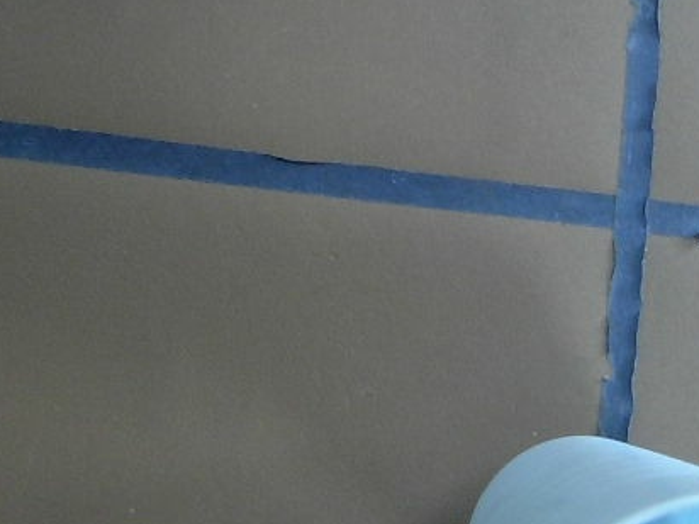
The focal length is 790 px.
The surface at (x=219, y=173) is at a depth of 219mm.
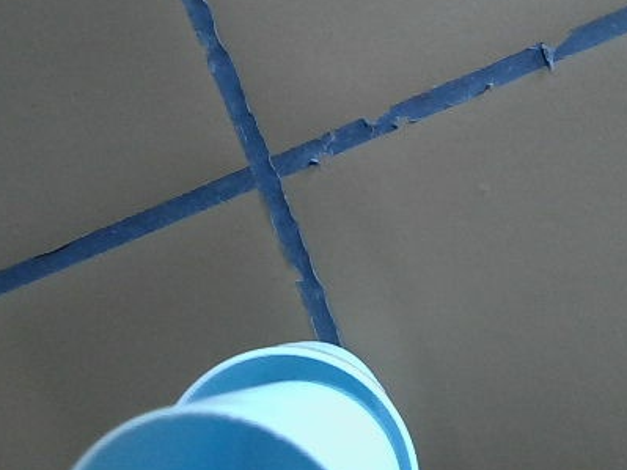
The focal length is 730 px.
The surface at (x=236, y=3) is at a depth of 307mm.
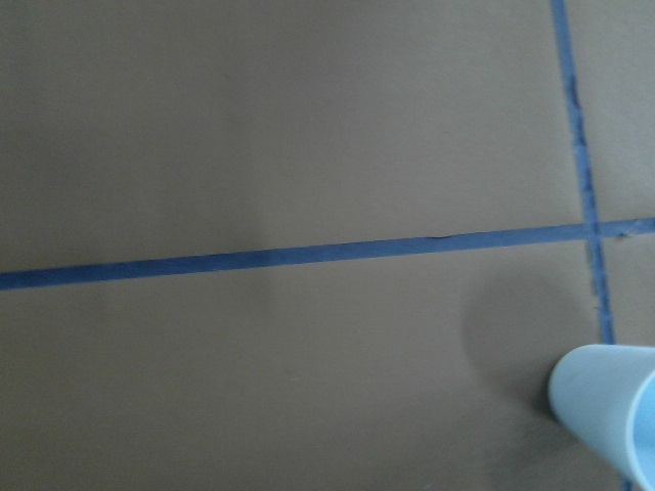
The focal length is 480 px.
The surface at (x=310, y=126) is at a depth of 318mm.
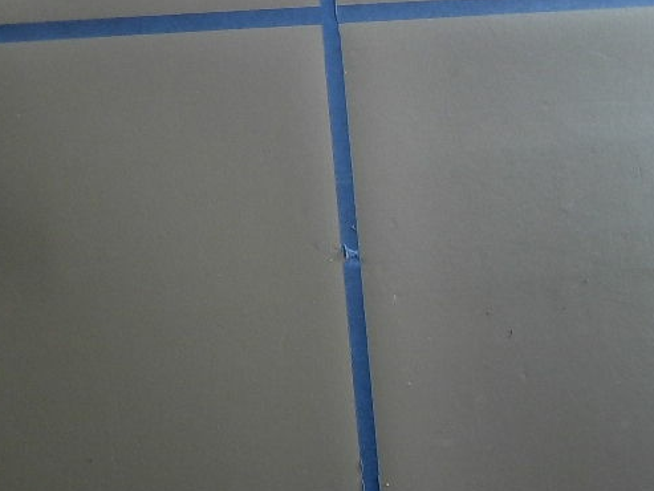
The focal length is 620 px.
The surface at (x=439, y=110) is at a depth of 349mm.
